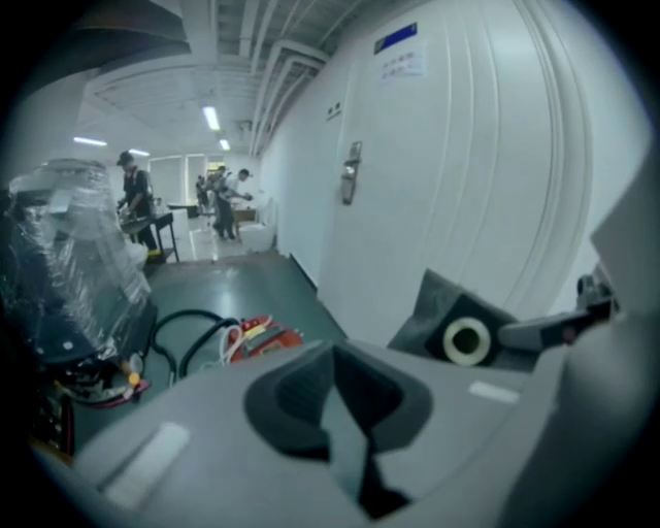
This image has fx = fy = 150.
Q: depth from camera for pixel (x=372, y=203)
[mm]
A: 667 mm.
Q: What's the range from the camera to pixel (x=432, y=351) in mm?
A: 187 mm.
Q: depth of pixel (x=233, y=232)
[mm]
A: 3124 mm.
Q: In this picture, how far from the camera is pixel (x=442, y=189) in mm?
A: 401 mm.
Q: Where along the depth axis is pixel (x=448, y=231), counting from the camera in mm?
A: 412 mm.
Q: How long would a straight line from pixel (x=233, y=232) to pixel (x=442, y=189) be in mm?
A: 3760 mm.
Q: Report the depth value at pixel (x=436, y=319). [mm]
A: 200 mm.
